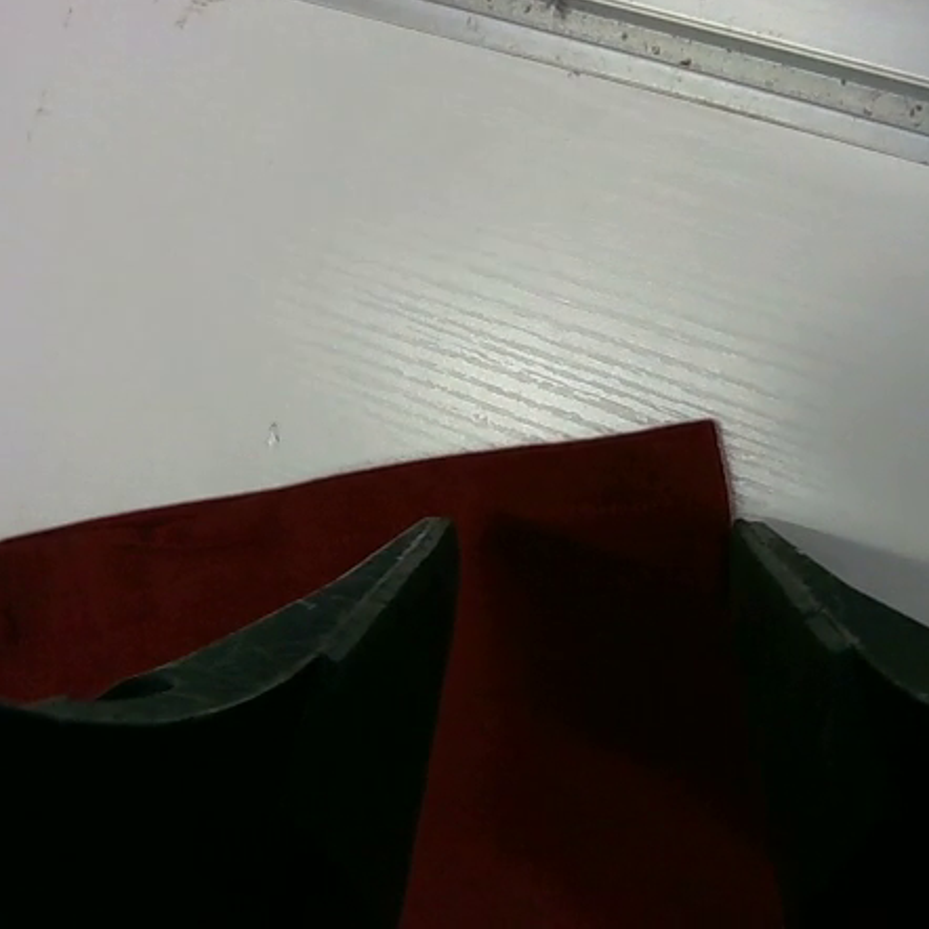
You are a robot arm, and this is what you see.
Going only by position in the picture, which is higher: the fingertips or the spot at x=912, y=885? the fingertips
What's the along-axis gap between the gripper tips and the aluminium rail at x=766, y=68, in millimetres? 74mm
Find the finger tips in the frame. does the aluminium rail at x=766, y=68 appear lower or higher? higher
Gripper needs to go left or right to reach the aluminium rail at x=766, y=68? right
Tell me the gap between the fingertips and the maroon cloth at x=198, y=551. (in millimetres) 93mm
